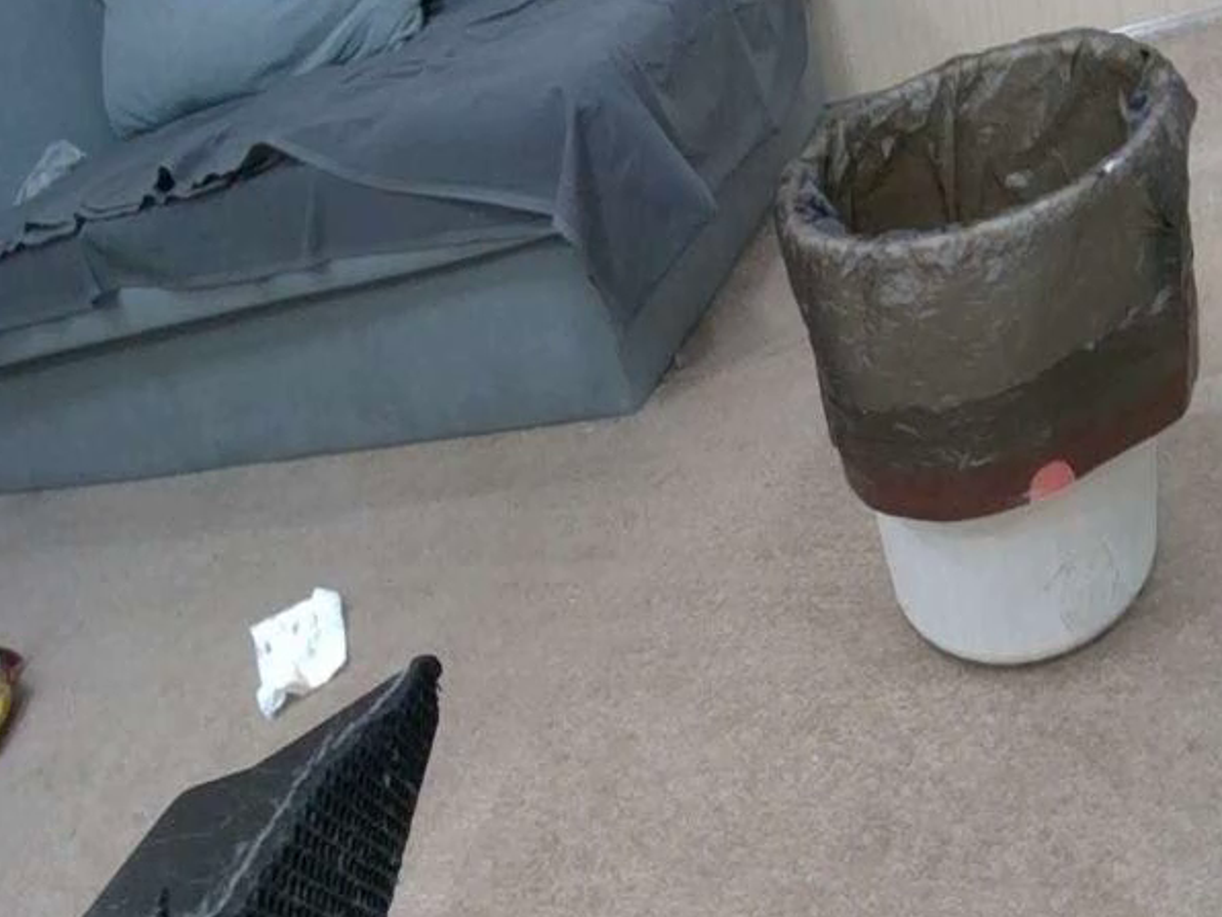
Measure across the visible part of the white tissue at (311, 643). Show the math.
Actual size ~ 9.4 cm
Edges: (256, 675), (345, 624)
Size in pixels = sqrt((345 - 256)**2 + (675 - 624)**2) = 103 px
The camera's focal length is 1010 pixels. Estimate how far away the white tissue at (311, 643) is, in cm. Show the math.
Distance from the camera = focal length * actual size / size in pixels = 1010 * 9.4 / 103 = 92.2 cm
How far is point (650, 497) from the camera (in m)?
0.988
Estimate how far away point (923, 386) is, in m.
0.594
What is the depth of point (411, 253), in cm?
103.9
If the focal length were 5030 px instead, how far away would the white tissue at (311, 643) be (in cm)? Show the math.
Distance from the camera = focal length * actual size / size in pixels = 5030 * 9.4 / 103 = 459.0 cm
